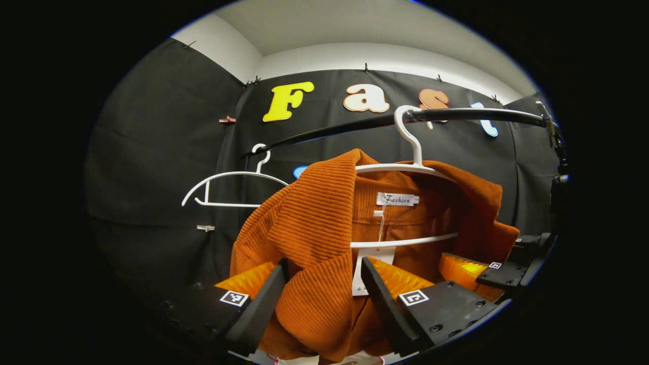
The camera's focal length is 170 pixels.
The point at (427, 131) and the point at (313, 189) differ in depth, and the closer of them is the point at (313, 189).
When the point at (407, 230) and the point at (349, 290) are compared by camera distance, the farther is the point at (407, 230).
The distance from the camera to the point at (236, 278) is 8 centimeters.
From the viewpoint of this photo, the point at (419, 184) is 18 centimeters away.
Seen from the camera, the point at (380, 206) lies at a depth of 17 centimeters.
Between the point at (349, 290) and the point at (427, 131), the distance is 78 centimeters.
